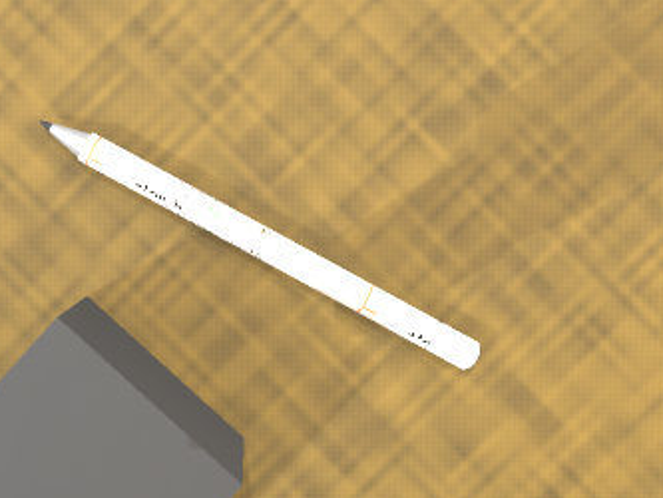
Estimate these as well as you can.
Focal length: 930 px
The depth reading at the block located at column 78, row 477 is 0.181 metres.
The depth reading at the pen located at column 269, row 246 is 0.208 metres.
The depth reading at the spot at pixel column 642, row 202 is 0.222 metres.
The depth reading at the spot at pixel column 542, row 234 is 0.220 metres.
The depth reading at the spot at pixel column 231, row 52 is 0.211 metres.
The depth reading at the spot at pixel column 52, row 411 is 0.179 metres.
